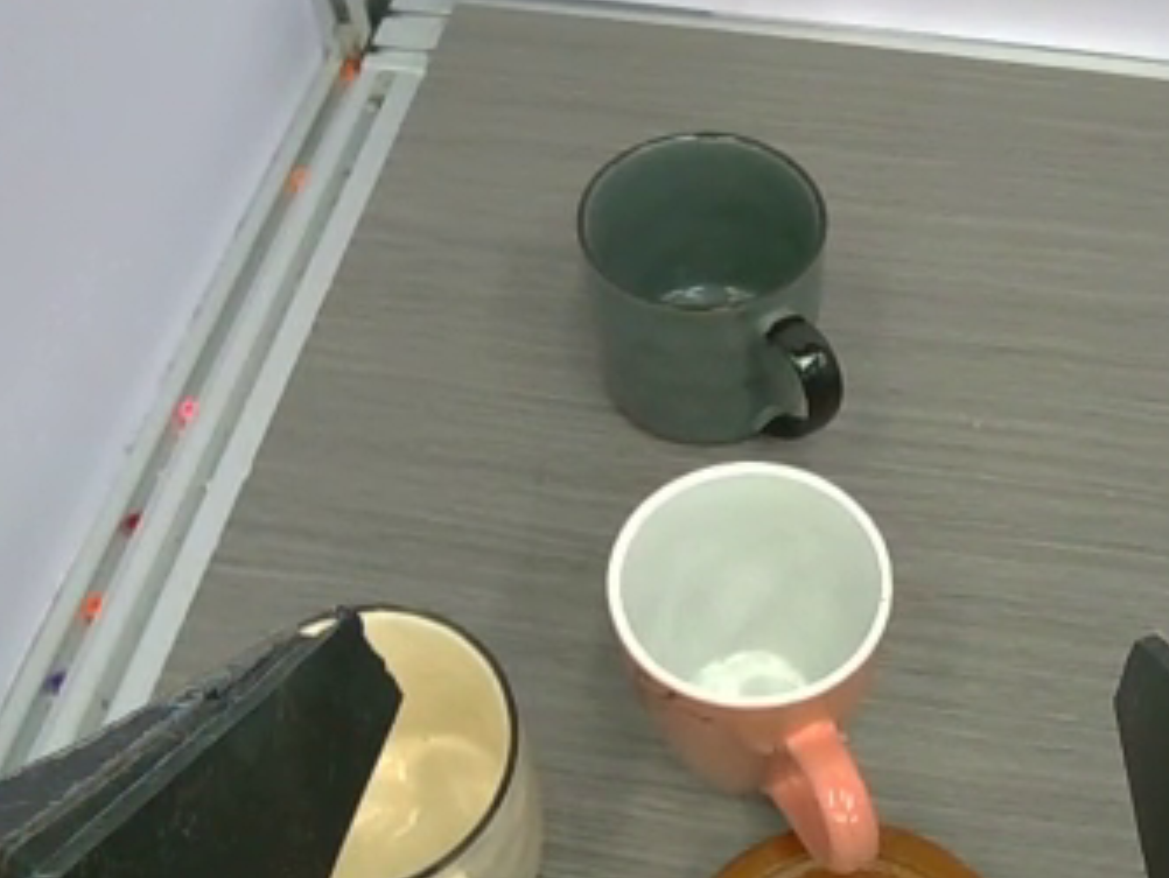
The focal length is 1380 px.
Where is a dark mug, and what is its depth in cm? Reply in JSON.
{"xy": [698, 229], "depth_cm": 54.2}
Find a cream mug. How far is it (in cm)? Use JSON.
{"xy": [747, 568], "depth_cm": 44.5}
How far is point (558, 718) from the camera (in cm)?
47.8
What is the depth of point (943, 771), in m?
0.470
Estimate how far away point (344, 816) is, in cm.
14.7
